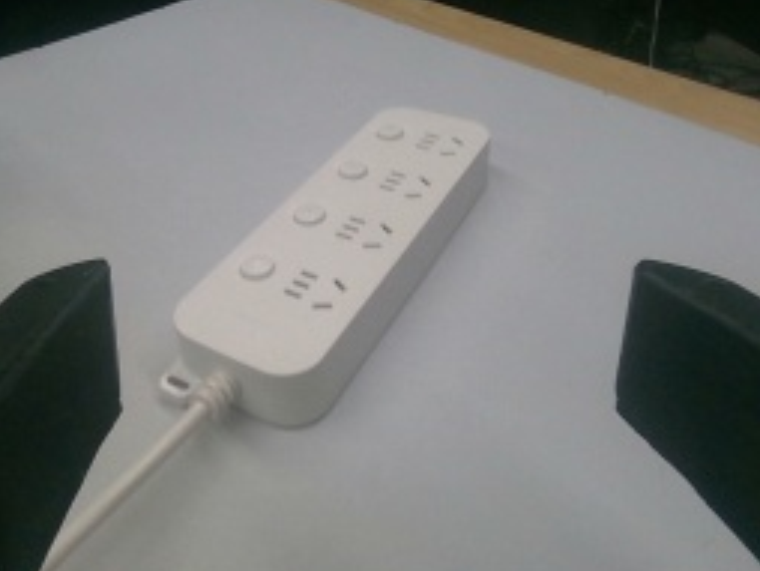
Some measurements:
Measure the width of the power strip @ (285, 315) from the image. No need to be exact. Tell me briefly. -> Edge to edge, the power strip @ (285, 315) spans 73mm.
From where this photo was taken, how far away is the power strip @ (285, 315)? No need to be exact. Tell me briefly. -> The depth of the power strip @ (285, 315) is 255mm.
